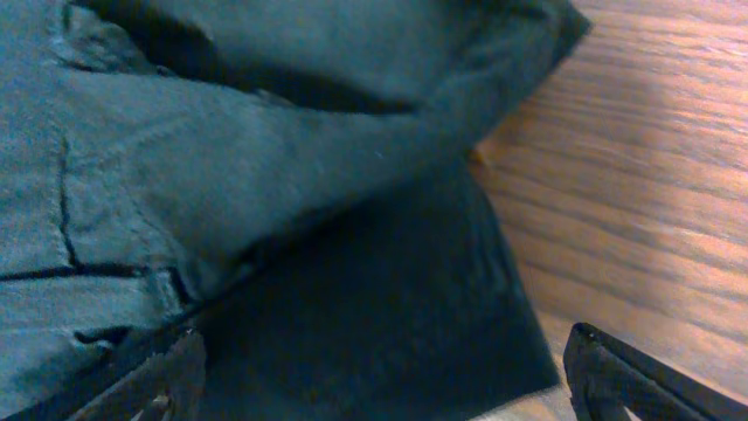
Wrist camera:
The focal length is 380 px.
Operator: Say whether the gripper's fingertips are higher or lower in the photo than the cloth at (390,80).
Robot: lower
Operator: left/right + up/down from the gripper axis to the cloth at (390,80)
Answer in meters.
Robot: right by 0.006 m and up by 0.053 m
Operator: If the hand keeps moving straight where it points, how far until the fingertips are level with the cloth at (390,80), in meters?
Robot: about 0.085 m
